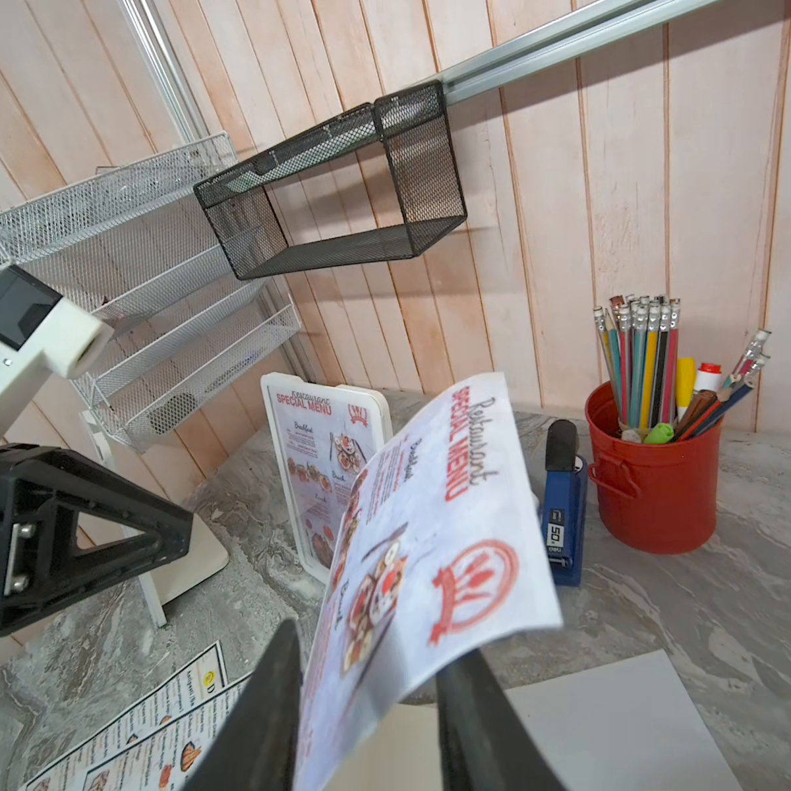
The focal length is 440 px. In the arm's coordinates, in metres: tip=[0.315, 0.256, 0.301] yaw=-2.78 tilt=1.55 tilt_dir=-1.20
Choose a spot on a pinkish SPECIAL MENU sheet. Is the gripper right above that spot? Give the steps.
Pinkish SPECIAL MENU sheet: pixel (450, 548)
Spot straight below the gripper: (375, 642)
Error right in the picture ≈ 0.021 m
Error up in the picture ≈ 0.008 m
Picture right, in the arm's axes = (cos(yaw), sin(yaw)) = (cos(-2.78), sin(-2.78)) = (-0.935, -0.354)
Picture up, in the arm's axes = (-sin(yaw), cos(yaw)) = (0.354, -0.935)
Move = error right × picture right + error up × picture up = 0.021 × (-0.935, -0.354) + 0.008 × (0.354, -0.935) = (-0.017, -0.015) m
Goal = tip + move = (0.315, 0.256) + (-0.017, -0.015) = (0.298, 0.241) m
Distance to move = √((-0.017)² + (-0.015)²) = 0.023 m
Lined up (within 0.02 m)? 0.023 ≥ 0.02, so no
